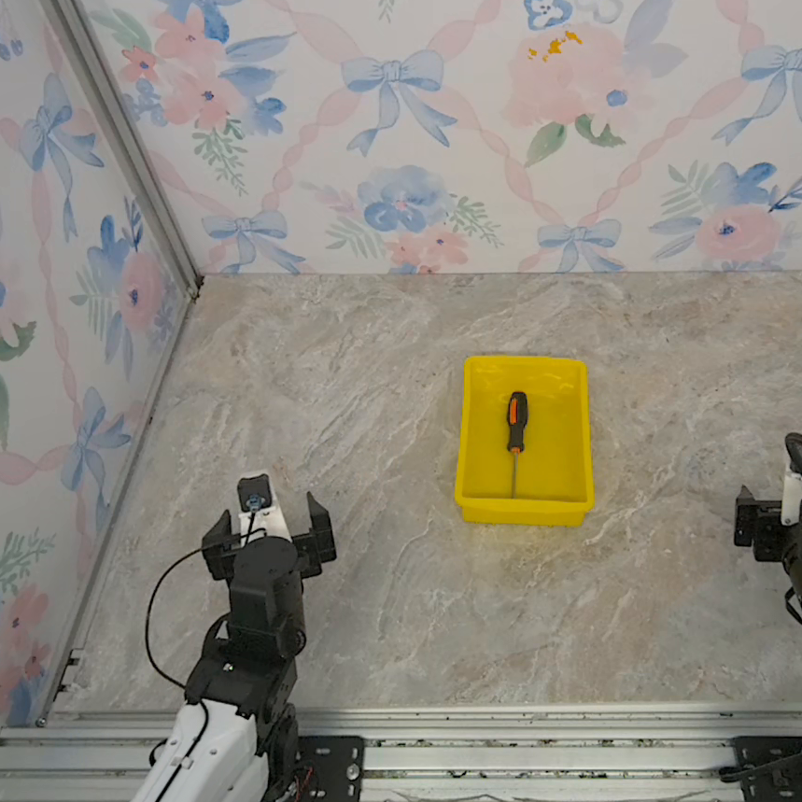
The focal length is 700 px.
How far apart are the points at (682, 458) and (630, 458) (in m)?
0.075
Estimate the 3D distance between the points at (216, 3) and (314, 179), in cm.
28.3
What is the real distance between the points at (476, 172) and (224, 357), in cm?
50.1
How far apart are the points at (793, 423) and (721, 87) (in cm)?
50.0
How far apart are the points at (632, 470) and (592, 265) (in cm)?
41.3
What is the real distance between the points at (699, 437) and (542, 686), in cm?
42.1
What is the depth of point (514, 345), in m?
1.145
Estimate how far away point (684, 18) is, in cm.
91.5
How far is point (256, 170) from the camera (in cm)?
109.5
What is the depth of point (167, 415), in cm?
104.9
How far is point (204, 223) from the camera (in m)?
1.175
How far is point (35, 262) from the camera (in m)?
0.842
